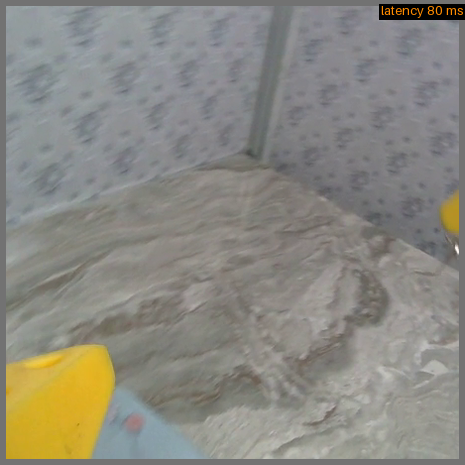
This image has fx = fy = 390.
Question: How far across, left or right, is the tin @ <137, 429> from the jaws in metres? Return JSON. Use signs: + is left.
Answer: {"left_m": 0.102}

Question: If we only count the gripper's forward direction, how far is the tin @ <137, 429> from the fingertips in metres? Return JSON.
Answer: {"result_m": 0.095}

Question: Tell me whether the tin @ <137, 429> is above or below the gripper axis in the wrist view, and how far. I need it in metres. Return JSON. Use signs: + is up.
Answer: {"up_m": -0.161}

